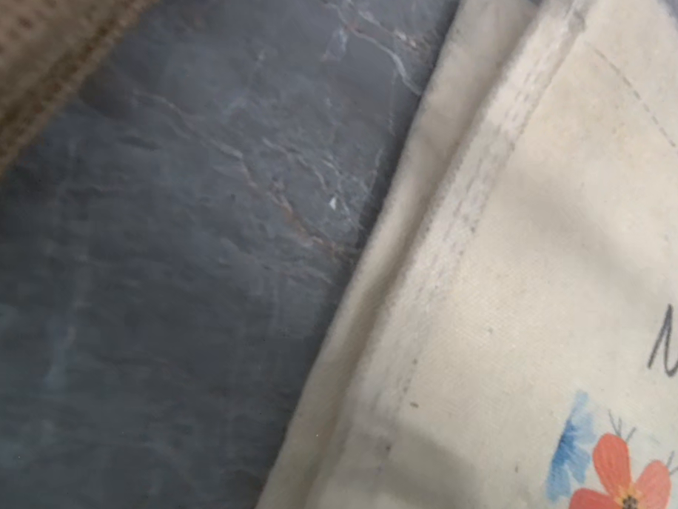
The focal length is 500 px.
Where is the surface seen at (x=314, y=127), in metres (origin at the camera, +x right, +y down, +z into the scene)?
(-0.004, -0.027, 0.124)

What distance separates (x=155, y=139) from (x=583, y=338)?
0.106m

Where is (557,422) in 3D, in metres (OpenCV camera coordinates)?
(0.055, 0.040, 0.114)

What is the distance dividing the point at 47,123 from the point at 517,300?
0.095 meters

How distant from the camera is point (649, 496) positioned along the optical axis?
0.119 meters

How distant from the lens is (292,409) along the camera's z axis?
0.343 feet

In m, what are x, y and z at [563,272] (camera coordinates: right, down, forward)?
(0.059, 0.004, 0.120)

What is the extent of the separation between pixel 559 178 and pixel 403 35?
5.7 cm

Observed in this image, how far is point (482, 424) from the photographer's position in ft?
0.349

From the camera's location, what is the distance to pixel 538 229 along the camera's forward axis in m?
0.119

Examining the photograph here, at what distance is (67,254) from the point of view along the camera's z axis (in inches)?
3.86

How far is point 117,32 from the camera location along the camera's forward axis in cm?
10.8

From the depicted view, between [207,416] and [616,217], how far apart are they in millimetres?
112

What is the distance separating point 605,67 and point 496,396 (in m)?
0.089

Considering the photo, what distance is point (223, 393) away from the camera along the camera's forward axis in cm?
10.1

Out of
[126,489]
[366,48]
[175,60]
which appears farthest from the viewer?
[366,48]

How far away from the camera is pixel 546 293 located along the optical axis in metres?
0.118

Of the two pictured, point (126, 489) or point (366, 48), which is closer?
point (126, 489)

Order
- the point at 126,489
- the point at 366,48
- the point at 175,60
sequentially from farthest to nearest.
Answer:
the point at 366,48, the point at 175,60, the point at 126,489

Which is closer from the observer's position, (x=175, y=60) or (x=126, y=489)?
(x=126, y=489)

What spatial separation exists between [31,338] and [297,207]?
5.0 cm

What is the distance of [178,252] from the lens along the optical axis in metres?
0.105
